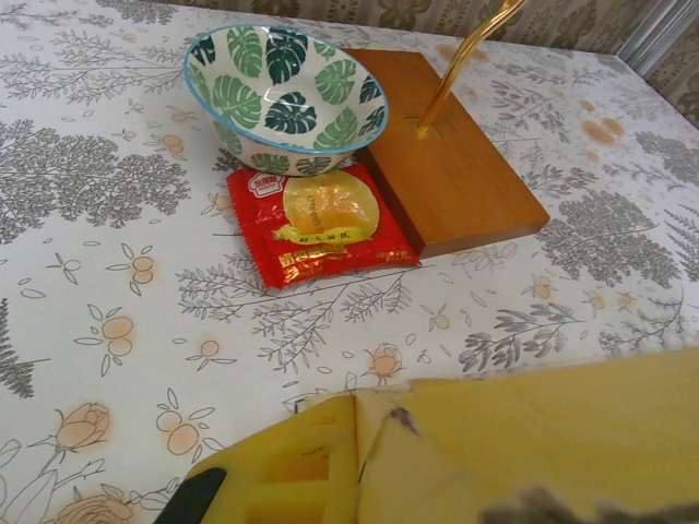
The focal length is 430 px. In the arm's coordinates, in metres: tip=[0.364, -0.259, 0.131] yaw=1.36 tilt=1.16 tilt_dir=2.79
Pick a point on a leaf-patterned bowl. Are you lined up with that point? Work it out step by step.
Leaf-patterned bowl: at (292, 104)
Where the gripper would land if lowered vertically: (279, 505)
Gap right in the image ≈ -0.022 m (measured parallel to the ground, though from here the point appears right of the landing spot)
Gap up in the image ≈ 0.251 m
Image right, in the arm's axes = (cos(yaw), sin(yaw)) = (cos(1.36), sin(1.36)) = (0.209, 0.978)
Image up, in the arm's axes = (-sin(yaw), cos(yaw)) = (-0.978, 0.209)
Move = gap right × image right + gap up × image up = -0.022 × (0.209, 0.978) + 0.251 × (-0.978, 0.209) = (-0.250, 0.031) m
Goal = tip + move = (0.364, -0.259) + (-0.250, 0.031) = (0.114, -0.228) m
Length of the move = √((-0.250)² + 0.031²) = 0.252 m
Lined up (within 0.02 m)? 0.252 ≥ 0.02, so no
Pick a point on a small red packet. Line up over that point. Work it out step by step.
Small red packet: at (326, 224)
Where the gripper would land if lowered vertically: (279, 505)
Gap right in the image ≈ 0.010 m
Gap up in the image ≈ 0.145 m
Image right, in the arm's axes = (cos(yaw), sin(yaw)) = (cos(1.36), sin(1.36)) = (0.209, 0.978)
Image up, in the arm's axes = (-sin(yaw), cos(yaw)) = (-0.978, 0.209)
Move = gap right × image right + gap up × image up = 0.010 × (0.209, 0.978) + 0.145 × (-0.978, 0.209) = (-0.140, 0.040) m
Goal = tip + move = (0.364, -0.259) + (-0.140, 0.040) = (0.224, -0.219) m
Length of the move = √((-0.140)² + 0.040²) = 0.146 m
Lined up before the move (within 0.02 m)? 0.146 ≥ 0.02, so no
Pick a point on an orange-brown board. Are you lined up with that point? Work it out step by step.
Orange-brown board: at (454, 195)
Where the gripper would land if lowered vertically: (279, 505)
Gap right in the image ≈ 0.099 m
Gap up in the image ≈ 0.192 m
Image right, in the arm's axes = (cos(yaw), sin(yaw)) = (cos(1.36), sin(1.36)) = (0.209, 0.978)
Image up, in the arm's axes = (-sin(yaw), cos(yaw)) = (-0.978, 0.209)
Move = gap right × image right + gap up × image up = 0.099 × (0.209, 0.978) + 0.192 × (-0.978, 0.209) = (-0.167, 0.137) m
Goal = tip + move = (0.364, -0.259) + (-0.167, 0.137) = (0.197, -0.122) m
Length of the move = √((-0.167)² + 0.137²) = 0.216 m
Lined up (within 0.02 m)? 0.216 ≥ 0.02, so no
